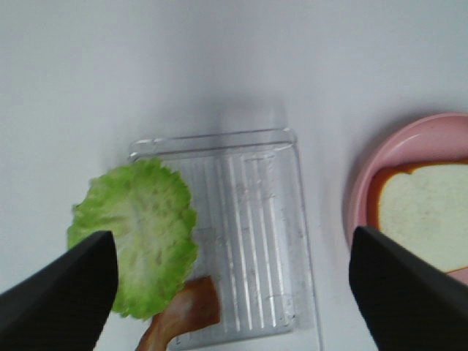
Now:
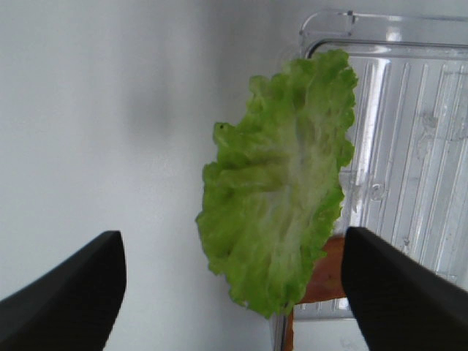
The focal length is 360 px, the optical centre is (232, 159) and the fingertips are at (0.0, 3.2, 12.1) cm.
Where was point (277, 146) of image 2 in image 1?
[117, 213]
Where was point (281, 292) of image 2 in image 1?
[136, 304]
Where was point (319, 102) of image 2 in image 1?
[145, 187]
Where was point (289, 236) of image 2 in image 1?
[138, 268]
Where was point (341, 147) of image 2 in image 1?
[179, 212]
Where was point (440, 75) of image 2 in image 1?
[241, 162]
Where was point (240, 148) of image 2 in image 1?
[89, 215]
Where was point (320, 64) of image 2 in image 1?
[137, 167]
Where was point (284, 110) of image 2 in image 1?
[119, 192]
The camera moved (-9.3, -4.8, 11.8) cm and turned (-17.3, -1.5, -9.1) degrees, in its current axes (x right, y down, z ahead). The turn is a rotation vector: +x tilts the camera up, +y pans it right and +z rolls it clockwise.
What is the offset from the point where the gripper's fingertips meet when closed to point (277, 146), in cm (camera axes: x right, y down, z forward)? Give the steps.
Same point in image 1: (117, 213)
Lens distortion: small
With the camera's turn undone = (117, 213) rotated by (17.3, 1.5, 9.1) degrees = (128, 86)
Shift in x = 128 − 277 = -149 px
Pixels from centre = 128 − 232 = -104 px
Depth = (focal length × move right − pixels from centre × move ahead) ÷ shift = (360 × (-9.3) − (-104) × 11.8) ÷ (-149) = (-3348 − (-1227.2)) ÷ (-149) = -2120.8 ÷ (-149) = 14.2 cm
Right of the camera = (x − centre x) × depth ÷ focal length = (277 − 232) × 14.2 ÷ 360 = 1.8 cm
Down from the camera = (y − centre y) × depth ÷ focal length = (146 − 159) × 14.2 ÷ 360 = -0.5 cm
Offset = (right, down, depth) − fingertips = (1.8, -0.5, 14.2) − (0.0, 3.2, 12.1) = (1.8, -3.7, 2.1) cm
Would closing now pinch that exact spot? no
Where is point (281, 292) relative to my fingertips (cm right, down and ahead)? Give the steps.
Same point in image 1: (136, 304)
Lens distortion: small
With the camera's turn undone = (136, 304) rotated by (17.3, 1.5, 9.1) degrees = (140, 173)
Shift in x = 140 − 281 = -141 px
Pixels from centre = 140 − 232 = -92 px
Depth = (focal length × move right − pixels from centre × move ahead) ÷ shift = (360 × (-9.3) − (-92) × 11.8) ÷ (-141) = (-3348 − (-1085.6)) ÷ (-141) = -2262.4 ÷ (-141) = 16.0 cm
Right of the camera = (x − centre x) × depth ÷ focal length = (281 − 232) × 16.0 ÷ 360 = 2.2 cm
Down from the camera = (y − centre y) × depth ÷ focal length = (292 − 159) × 16.0 ÷ 360 = 5.9 cm
Offset = (right, down, depth) − fingertips = (2.2, 5.9, 16.0) − (0.0, 3.2, 12.1) = (2.2, 2.7, 3.9) cm
Would closing now pinch that exact spot? no
